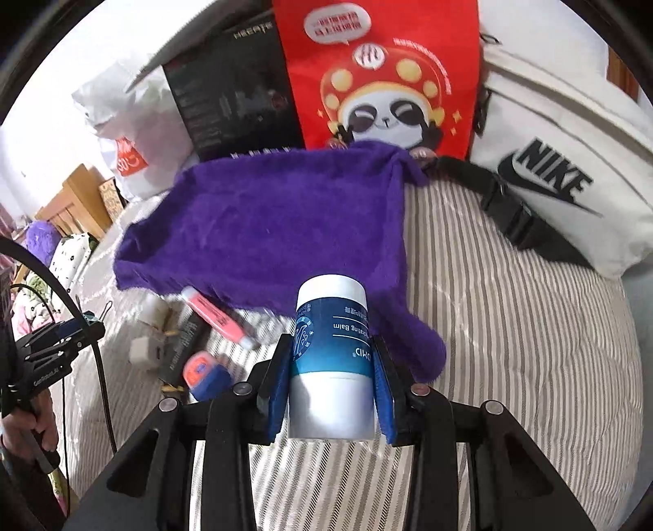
A grasp on the blue label seen at 332,336 requires a jaw opening of about 3.0 centimetres.
The width of the bottle seen at 332,388 is 3.1 centimetres.
Out of the purple towel seen at 245,229 and the bottle seen at 332,388, closest to the camera is the bottle.
